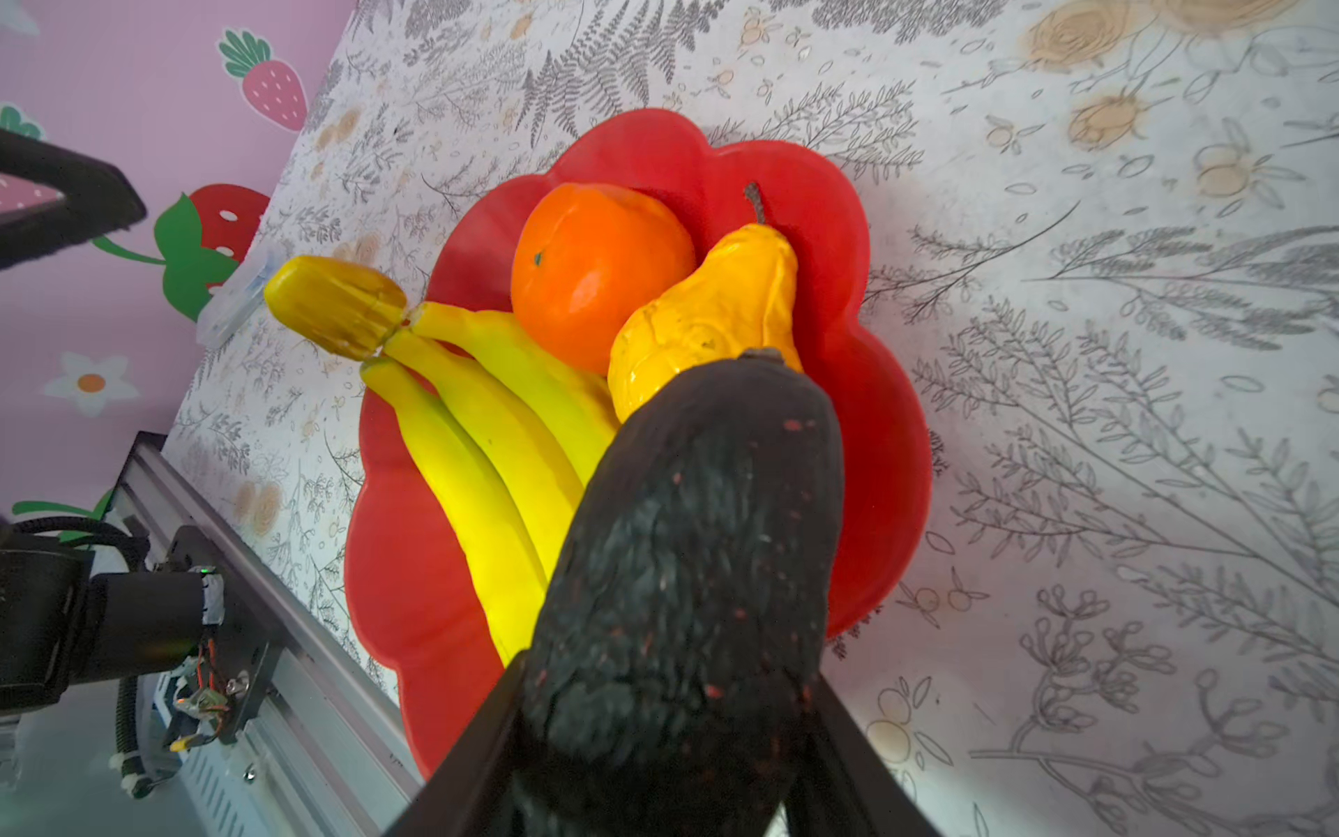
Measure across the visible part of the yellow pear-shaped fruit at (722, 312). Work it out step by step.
Physical span ≈ 6.2 cm
Edges: (614, 343), (795, 292)
Apparent span = √((795 - 614)² + (343 - 292)²) = 188 px
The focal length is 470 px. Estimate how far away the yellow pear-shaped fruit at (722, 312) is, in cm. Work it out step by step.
Depth = focal length × physical span / apparent span = 470 × 6.2 / 188 = 15.5 cm
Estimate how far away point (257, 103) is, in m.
0.547
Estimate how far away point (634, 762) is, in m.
0.065
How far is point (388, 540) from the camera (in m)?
0.225
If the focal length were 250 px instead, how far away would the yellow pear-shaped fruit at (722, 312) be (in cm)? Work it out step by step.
Depth = focal length × physical span / apparent span = 250 × 6.2 / 188 = 8.2 cm
